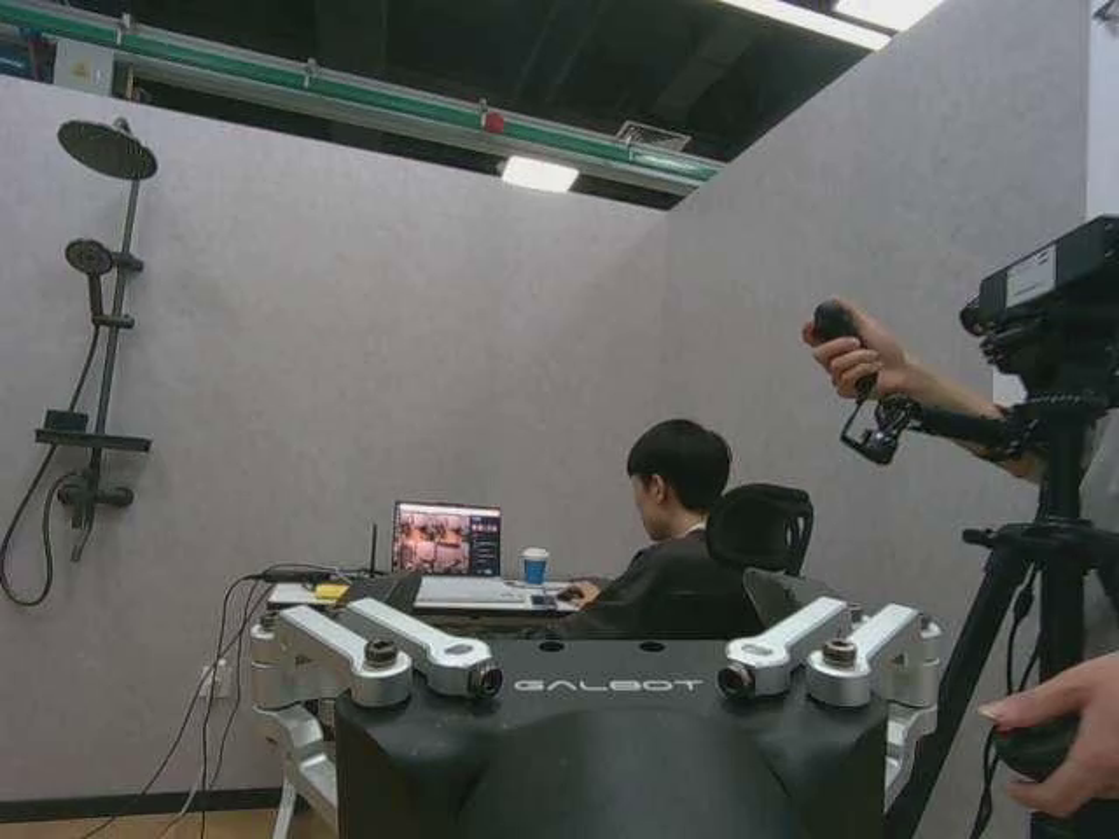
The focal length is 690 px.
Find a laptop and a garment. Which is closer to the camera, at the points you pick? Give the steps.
Laptop: pixel (441, 540), depth ≈ 218.2 cm
Garment: pixel (674, 593), depth ≈ 126.9 cm
Depths: 126.9 < 218.2
Answer: garment
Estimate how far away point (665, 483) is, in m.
1.42
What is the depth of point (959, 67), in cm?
141.1
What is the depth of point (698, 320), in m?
2.38
